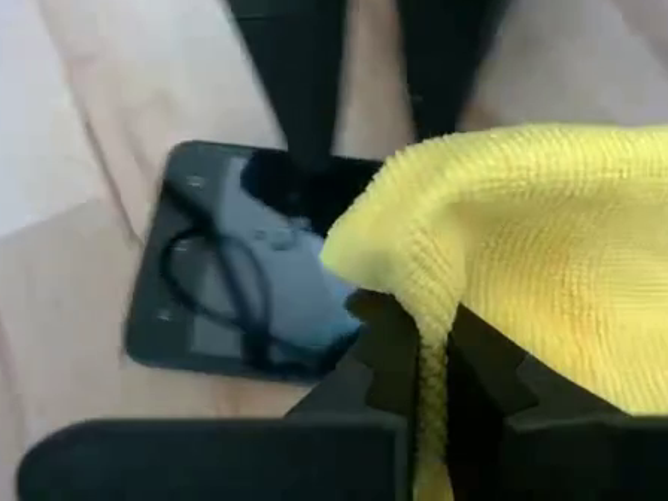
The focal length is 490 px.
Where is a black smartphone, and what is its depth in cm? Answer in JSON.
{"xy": [239, 313], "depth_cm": 14.8}
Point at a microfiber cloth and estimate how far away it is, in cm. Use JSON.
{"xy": [646, 248], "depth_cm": 12.6}
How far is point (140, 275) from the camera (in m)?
0.152
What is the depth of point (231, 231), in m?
0.155
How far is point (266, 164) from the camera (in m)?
0.160
